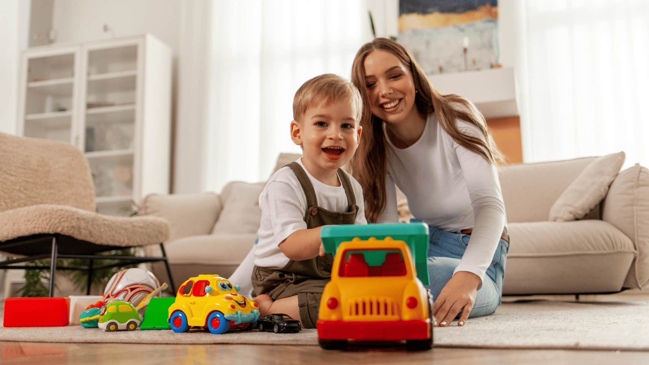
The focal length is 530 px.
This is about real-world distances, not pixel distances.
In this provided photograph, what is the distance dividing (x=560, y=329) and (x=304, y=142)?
62 cm

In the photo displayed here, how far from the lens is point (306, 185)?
1.12 meters

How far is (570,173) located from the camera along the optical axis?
93.7 inches

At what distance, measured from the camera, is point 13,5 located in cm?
328

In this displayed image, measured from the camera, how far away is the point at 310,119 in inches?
44.4

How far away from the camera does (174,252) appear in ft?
7.55

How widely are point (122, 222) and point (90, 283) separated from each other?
447 mm

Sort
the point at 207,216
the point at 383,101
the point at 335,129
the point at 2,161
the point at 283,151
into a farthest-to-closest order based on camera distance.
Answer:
the point at 283,151
the point at 207,216
the point at 2,161
the point at 383,101
the point at 335,129

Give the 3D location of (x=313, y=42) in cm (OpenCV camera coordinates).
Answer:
(-8, -109, 412)

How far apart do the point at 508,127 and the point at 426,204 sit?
7.53ft

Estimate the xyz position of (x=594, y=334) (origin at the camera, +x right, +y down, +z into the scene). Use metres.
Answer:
(0.44, 0.25, 0.87)

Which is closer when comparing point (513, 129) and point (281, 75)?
point (513, 129)

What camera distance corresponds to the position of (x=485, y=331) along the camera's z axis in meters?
0.93

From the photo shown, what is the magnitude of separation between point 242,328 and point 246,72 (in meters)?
3.44

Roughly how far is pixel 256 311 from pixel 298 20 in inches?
136

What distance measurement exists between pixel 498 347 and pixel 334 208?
1.66 feet

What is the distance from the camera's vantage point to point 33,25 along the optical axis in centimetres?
455

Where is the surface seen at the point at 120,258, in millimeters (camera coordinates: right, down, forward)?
(-718, 269, 1871)

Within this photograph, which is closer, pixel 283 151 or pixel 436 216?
pixel 436 216

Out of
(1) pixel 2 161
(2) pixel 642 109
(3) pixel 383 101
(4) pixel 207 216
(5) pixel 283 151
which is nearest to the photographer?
(3) pixel 383 101

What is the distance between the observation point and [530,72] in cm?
359

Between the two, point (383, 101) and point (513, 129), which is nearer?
point (383, 101)

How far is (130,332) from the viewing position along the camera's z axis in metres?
1.10
